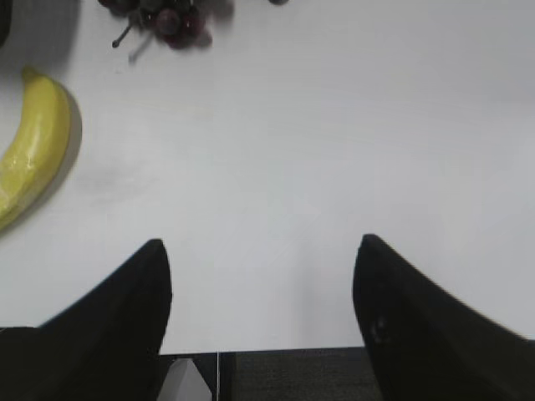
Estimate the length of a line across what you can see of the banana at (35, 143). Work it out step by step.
True size ≈ 10.2 cm
Edge pixels: (18, 214), (51, 80)
Size in the image = √((51 − 18)² + (214 − 80)²) = 138 px
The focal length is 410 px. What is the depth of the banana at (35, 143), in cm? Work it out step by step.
Depth = focal length × true size / size in the image = 410 × 10.2 / 138 = 30.3 cm
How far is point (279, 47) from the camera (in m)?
0.35
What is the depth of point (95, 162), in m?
0.33
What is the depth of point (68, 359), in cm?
6.5
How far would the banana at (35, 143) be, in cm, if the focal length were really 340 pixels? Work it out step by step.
Depth = focal length × true size / size in the image = 340 × 10.2 / 138 = 25.1 cm
